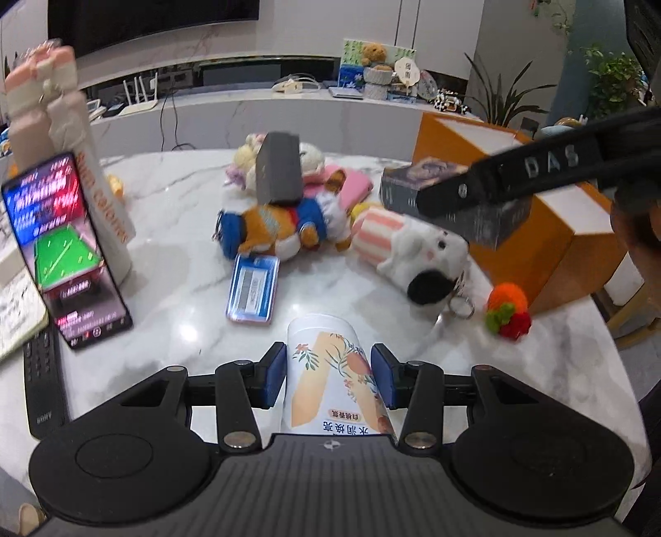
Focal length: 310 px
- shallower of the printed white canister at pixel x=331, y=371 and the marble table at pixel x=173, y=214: the printed white canister
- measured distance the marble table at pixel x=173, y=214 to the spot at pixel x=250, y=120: 104 centimetres
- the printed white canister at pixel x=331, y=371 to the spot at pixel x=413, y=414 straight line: 5 centimetres
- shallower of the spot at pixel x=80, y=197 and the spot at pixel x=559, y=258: the spot at pixel x=80, y=197
